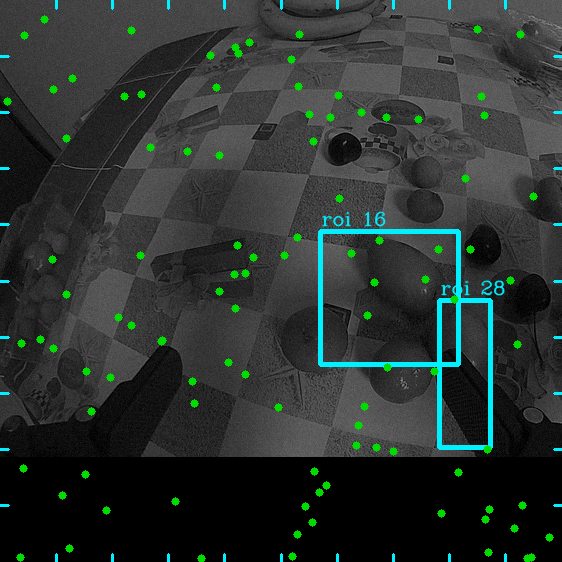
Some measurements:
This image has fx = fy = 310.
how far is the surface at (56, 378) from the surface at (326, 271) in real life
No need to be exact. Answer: 29 cm
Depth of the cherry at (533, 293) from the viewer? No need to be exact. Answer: 14 cm
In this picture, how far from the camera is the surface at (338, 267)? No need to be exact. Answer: 21 cm
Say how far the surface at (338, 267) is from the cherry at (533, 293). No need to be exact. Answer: 14 cm
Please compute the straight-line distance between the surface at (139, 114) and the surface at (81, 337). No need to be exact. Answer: 33 cm
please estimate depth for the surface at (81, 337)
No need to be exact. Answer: 24 cm
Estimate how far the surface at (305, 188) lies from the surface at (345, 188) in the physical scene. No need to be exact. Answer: 3 cm
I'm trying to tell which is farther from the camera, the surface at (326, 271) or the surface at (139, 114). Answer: the surface at (139, 114)
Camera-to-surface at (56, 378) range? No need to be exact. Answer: 23 cm
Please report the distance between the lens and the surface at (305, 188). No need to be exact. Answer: 25 cm
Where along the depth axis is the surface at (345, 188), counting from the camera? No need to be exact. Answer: 24 cm
